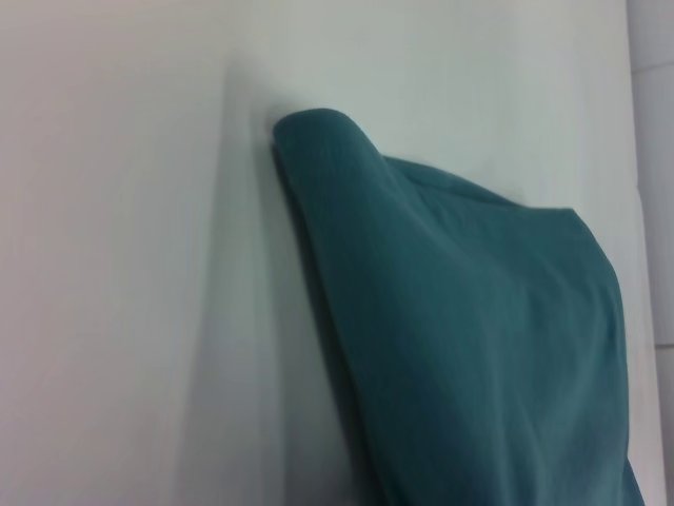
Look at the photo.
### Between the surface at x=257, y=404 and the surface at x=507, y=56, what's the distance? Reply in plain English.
My estimate is 0.33 metres.

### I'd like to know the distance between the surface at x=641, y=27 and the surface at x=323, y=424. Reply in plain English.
~0.91 metres

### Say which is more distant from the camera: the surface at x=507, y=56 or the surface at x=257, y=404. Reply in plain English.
The surface at x=507, y=56, by depth.

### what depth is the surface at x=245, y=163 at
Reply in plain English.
0.19 metres.

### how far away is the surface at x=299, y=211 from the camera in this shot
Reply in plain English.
Roughly 0.21 metres.

